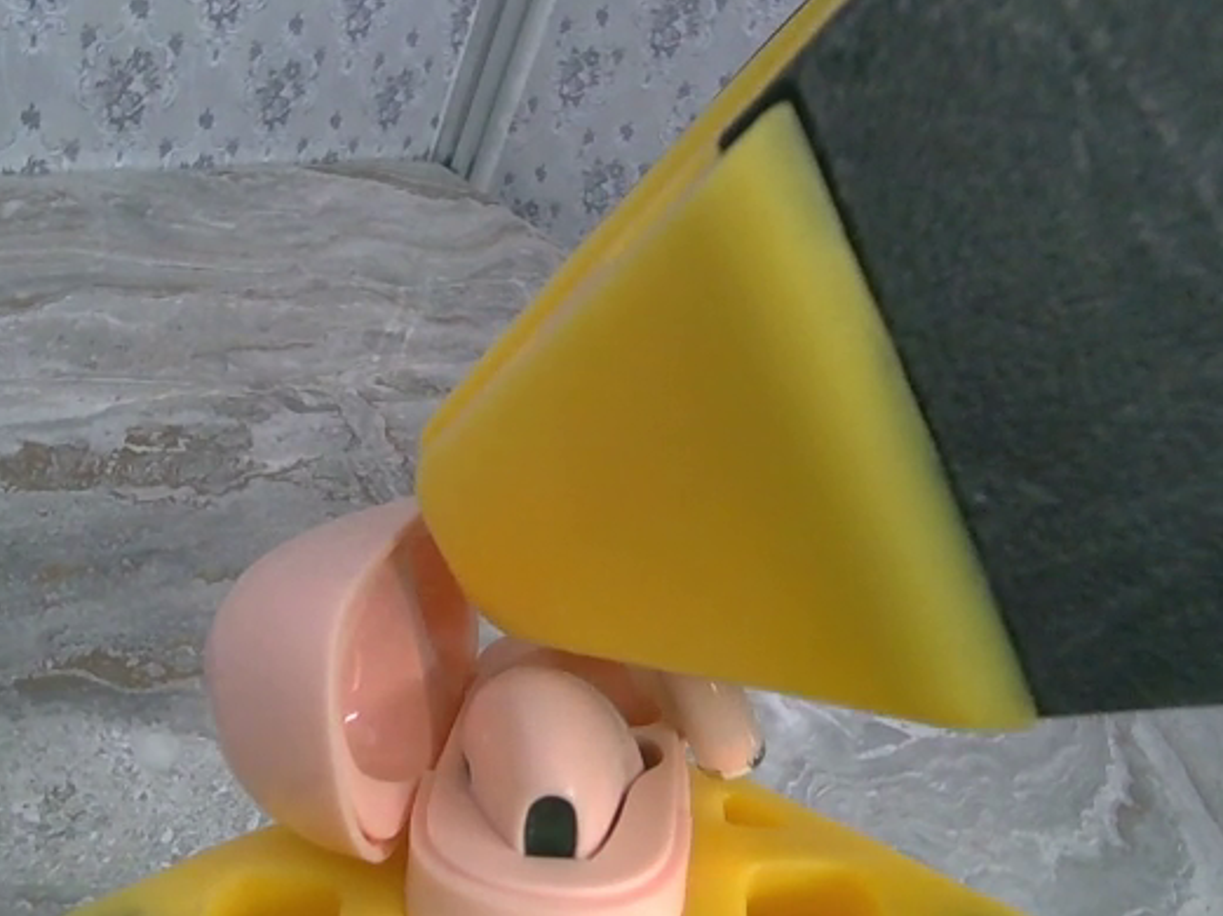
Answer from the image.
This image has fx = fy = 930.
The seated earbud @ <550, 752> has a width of 13mm.
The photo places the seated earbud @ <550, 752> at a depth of 63mm.
